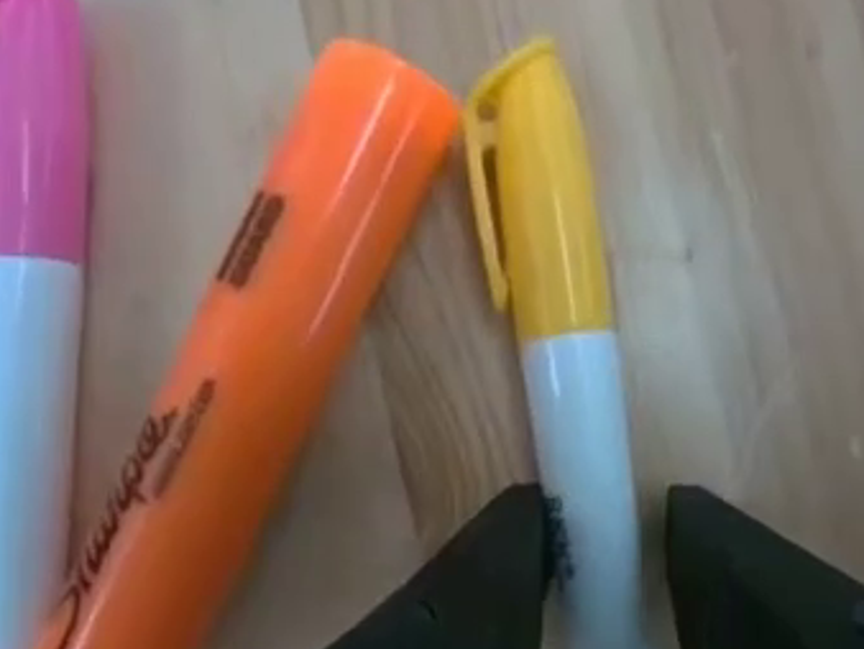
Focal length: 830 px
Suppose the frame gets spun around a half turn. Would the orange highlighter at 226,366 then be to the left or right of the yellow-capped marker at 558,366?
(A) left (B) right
B
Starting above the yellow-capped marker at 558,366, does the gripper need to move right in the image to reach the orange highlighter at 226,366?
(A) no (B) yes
A
